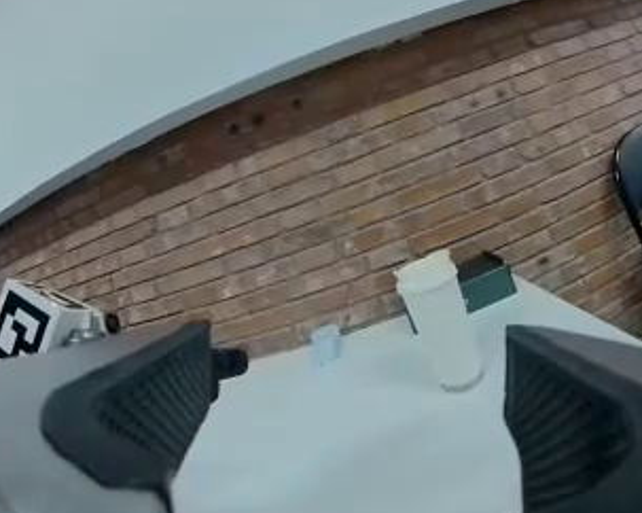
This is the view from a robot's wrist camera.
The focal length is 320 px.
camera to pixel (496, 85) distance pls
The distance between the lens and pixel (496, 85) is 0.679 m.
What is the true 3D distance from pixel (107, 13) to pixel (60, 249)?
A string stretched from pixel (107, 13) to pixel (60, 249) would measure 0.798 m.
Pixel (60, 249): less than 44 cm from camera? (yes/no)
no
